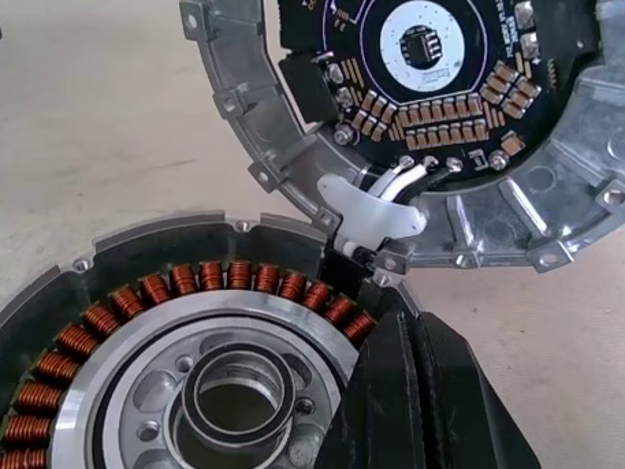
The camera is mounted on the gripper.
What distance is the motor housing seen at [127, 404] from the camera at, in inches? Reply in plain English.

From the viewpoint of this photo, the motor housing seen at [127, 404] is 3.8 in away.

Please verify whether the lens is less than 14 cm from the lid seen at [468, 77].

Yep

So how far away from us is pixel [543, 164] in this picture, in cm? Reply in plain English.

The z-distance from the camera to pixel [543, 164] is 9.1 cm.

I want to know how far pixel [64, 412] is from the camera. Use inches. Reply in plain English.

Seen from the camera, pixel [64, 412] lies at a depth of 3.8 in.

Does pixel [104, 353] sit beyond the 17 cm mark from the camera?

Nope

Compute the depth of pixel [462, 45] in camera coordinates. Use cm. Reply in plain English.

The depth of pixel [462, 45] is 9.0 cm.

